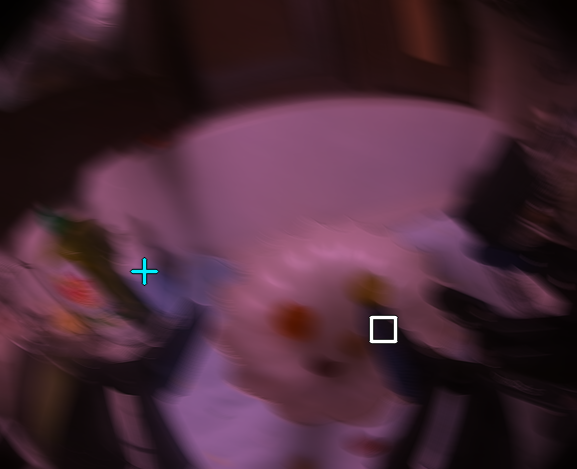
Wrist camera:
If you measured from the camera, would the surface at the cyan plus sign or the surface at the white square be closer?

The surface at the white square.

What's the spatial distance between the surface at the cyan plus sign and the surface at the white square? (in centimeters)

Approx. 29.6 centimeters.

